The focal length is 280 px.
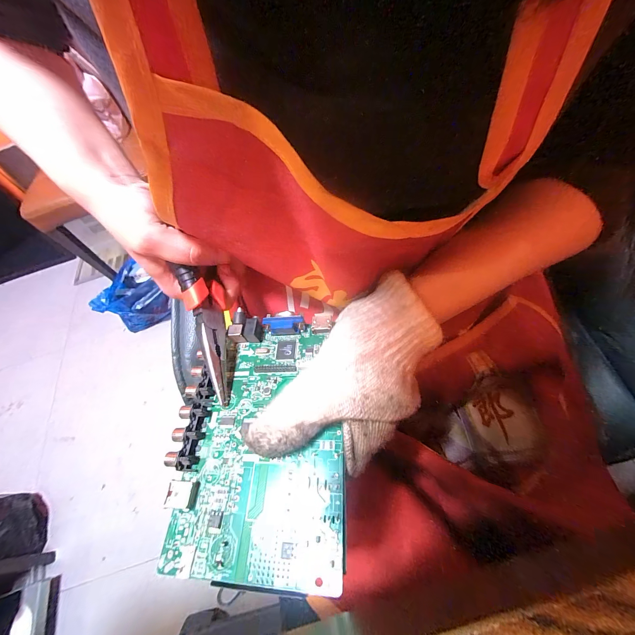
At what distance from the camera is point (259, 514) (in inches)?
5.95

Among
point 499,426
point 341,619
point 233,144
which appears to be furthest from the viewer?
point 499,426

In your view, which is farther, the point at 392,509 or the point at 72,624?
the point at 72,624

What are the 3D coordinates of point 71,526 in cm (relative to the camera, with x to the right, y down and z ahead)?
(-68.9, 58.7, 78.9)

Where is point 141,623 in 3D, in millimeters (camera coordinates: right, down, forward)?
(-419, 728, 670)

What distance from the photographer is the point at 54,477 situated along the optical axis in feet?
2.87

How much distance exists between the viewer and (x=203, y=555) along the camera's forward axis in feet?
0.48

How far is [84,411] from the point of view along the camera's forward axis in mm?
986

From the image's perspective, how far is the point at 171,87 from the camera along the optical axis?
0.10 m

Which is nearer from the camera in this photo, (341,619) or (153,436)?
(341,619)

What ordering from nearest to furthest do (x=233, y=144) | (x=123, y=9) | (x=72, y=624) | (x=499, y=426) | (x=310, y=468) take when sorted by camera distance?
(x=123, y=9) → (x=233, y=144) → (x=310, y=468) → (x=499, y=426) → (x=72, y=624)

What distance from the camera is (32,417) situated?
3.353 feet

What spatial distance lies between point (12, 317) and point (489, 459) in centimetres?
188.3

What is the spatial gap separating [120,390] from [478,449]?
1147 millimetres

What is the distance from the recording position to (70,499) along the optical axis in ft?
2.72

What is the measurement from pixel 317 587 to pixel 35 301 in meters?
1.79

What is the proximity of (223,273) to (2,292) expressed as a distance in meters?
1.90

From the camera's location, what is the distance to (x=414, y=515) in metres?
0.21

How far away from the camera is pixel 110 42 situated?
87mm

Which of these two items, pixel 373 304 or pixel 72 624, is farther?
pixel 72 624

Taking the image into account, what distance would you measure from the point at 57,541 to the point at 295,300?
42.46 inches

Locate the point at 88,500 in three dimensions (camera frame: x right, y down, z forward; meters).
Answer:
(-0.668, 0.535, 0.821)

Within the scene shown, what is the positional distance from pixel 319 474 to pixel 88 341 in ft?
4.28
